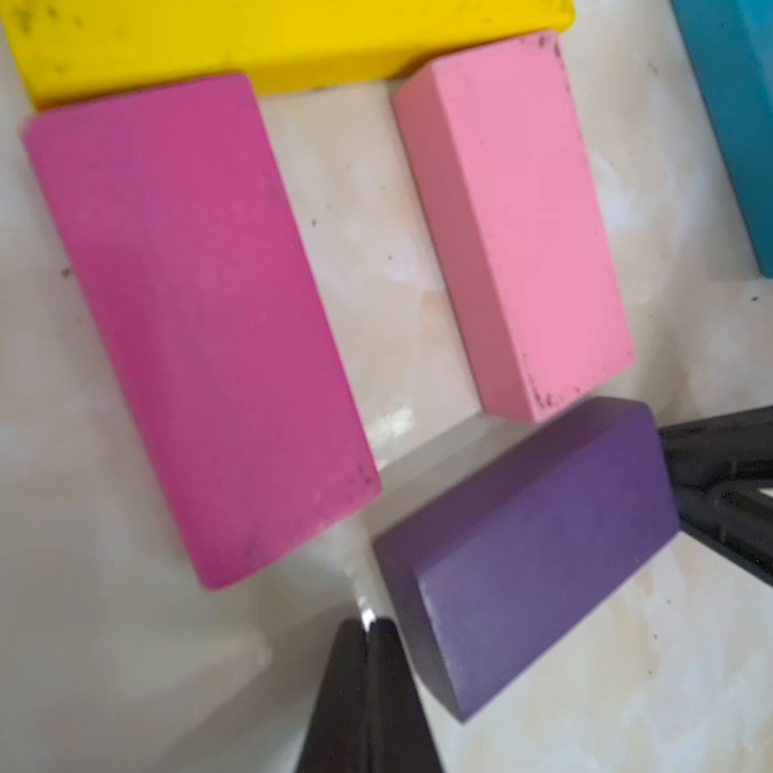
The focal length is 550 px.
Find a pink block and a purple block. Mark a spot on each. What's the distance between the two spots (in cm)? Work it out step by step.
Pink block: at (156, 166), depth ~ 6.7 cm
Purple block: at (505, 560), depth ~ 8.8 cm
Gap in the image plane ~ 7.1 cm
Depth gap = 8.8 - 6.7 = 2.1 cm
Total distance = sqrt(gap in the image plane**2 + depth gap**2) = sqrt(7.1**2 + 2.1**2) = 7.4 cm
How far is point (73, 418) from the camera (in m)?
0.076
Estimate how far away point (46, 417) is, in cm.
7.5
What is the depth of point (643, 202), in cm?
12.8
